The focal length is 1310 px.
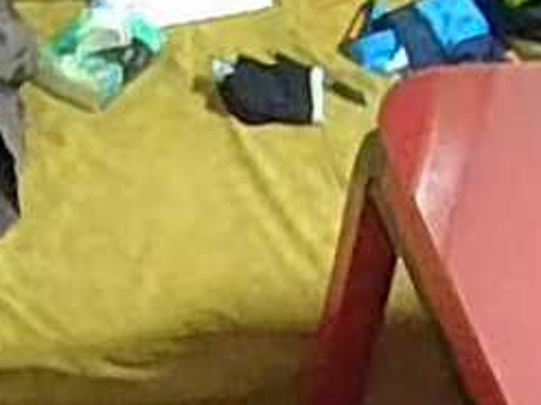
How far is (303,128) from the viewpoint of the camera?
1595 millimetres

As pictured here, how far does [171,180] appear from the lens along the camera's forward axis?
4.849 feet

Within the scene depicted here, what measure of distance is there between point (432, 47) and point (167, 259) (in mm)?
509

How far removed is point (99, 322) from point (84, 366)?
0.153 feet

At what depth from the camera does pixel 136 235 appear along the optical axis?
1413 mm

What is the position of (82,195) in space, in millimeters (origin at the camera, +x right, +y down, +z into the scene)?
(-209, -7, 1448)

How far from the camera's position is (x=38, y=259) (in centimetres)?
137.5

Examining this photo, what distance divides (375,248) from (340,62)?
0.519 m

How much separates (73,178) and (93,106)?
0.419 ft

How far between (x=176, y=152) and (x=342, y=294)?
0.333 metres

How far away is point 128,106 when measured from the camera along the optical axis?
1.557 m

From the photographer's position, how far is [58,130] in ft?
4.978

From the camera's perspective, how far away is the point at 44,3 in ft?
5.521

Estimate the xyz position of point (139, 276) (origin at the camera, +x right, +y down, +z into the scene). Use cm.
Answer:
(-13.8, 7.8, 137.1)

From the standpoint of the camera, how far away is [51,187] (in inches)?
57.07

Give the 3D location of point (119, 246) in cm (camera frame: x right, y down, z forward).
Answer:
(-16.2, 4.7, 140.1)

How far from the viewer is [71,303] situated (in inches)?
52.91
